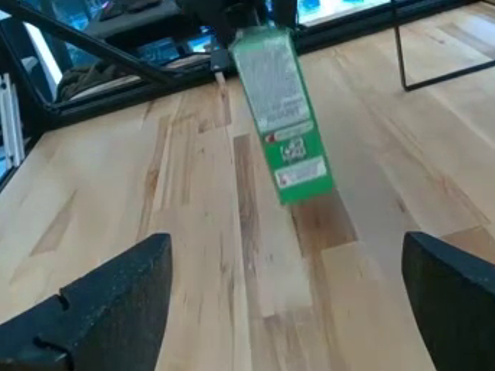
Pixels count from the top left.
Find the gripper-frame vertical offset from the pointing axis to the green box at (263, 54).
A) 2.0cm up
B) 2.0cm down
A)
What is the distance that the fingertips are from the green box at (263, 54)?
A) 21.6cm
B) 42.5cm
A)
